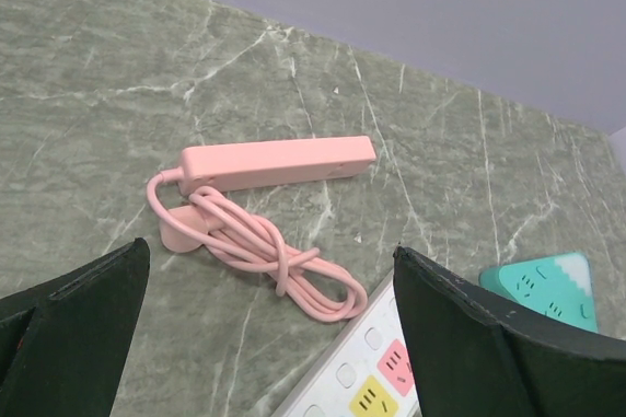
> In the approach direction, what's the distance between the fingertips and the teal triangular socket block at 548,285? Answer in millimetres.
around 150mm
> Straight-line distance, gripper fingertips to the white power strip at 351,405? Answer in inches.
around 8.8in
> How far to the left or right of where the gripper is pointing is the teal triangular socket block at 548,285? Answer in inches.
right by 11.5in
